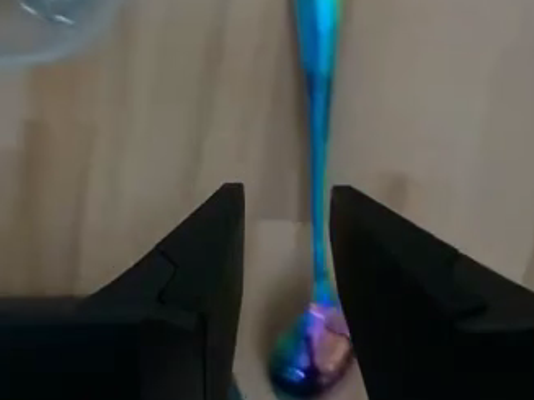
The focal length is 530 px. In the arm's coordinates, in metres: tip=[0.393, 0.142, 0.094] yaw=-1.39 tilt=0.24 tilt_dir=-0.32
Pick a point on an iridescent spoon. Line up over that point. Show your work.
Iridescent spoon: pixel (312, 360)
Where the gripper would land: (244, 135)
Offset right in the image ≈ 0.030 m
Offset up in the image ≈ -0.099 m
Image right, in the arm's axes = (cos(yaw), sin(yaw)) = (cos(-1.39), sin(-1.39)) = (0.180, -0.984)
Image up, in the arm's axes = (-sin(yaw), cos(yaw)) = (0.984, 0.180)
Move = offset right · image right + offset up · image up = 0.030 · (0.180, -0.984) + (-0.099) · (0.984, 0.180) = (-0.092, -0.047) m
Target = tip + move = (0.393, 0.142) + (-0.092, -0.047) = (0.301, 0.095) m
Length of the move = √((-0.092)² + (-0.047)²) = 0.103 m
Lined up already (within 0.02 m)? 0.103 ≥ 0.02, so no
